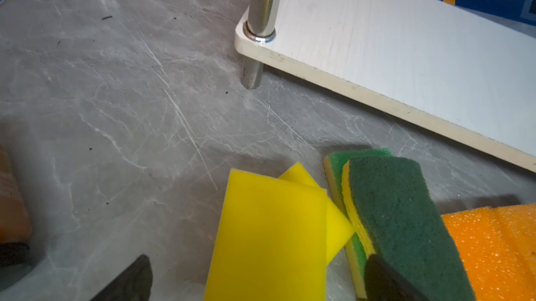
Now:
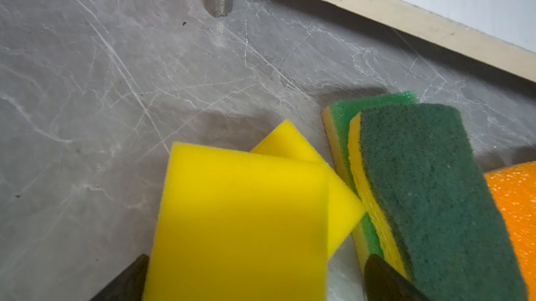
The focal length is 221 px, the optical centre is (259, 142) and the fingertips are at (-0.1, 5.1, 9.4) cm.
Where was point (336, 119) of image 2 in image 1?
[333, 164]
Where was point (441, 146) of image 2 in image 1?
[405, 186]
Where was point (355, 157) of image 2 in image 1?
[346, 191]
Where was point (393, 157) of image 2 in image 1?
[371, 191]
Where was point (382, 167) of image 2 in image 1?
[364, 197]
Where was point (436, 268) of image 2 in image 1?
[403, 269]
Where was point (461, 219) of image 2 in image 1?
[420, 237]
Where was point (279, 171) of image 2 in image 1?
[295, 190]
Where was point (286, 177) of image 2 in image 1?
[300, 194]
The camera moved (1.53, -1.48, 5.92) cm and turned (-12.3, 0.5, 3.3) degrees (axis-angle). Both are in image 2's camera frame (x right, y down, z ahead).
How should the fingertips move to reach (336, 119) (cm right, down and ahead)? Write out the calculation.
In image 1: (333, 164)
Lens distortion: small
Without the rotation = (333, 164) rotated by (12.3, -0.5, -3.3) degrees = (331, 112)
Shift in y = 112 - 119 = -7 px, too small to triangulate
Depth ~ 15.3 cm
Right of the camera = (x - centre x) * depth / focal length = (336 - 259) * 15.3 / 221 = 5.3 cm
Down from the camera = (y - centre y) * depth / focal length = (119 - 142) * 15.3 / 221 = -1.6 cm
From the fingertips = (right, down, depth) - fingertips = (5.3, -1.6, 15.3) - (-0.1, 5.1, 9.4) = (5.4, -6.7, 5.9) cm
Between the fingers? no
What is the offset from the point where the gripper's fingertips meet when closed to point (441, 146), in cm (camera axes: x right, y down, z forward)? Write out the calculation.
In image 1: (405, 186)
Lens distortion: small
Without the rotation = (405, 186) rotated by (12.3, -0.5, -3.3) degrees = (401, 130)
Shift in x = 401 - 441 = -40 px
Pixels from centre = 401 - 259 = 142 px
Depth = (focal length * move right - pixels from centre * move ahead) / shift = (221 * 1.53 - 142 * 5.92) / (-40) = (338.13 - 840.64) / (-40) = -502.51 / (-40) = 12.6 cm
Right of the camera = (x - centre x) * depth / focal length = (441 - 259) * 12.6 / 221 = 10.4 cm
Down from the camera = (y - centre y) * depth / focal length = (146 - 142) * 12.6 / 221 = 0.2 cm
From the fingertips = (right, down, depth) - fingertips = (10.4, 0.2, 12.6) - (-0.1, 5.1, 9.4) = (10.5, -4.9, 3.2) cm
Between the fingers? no
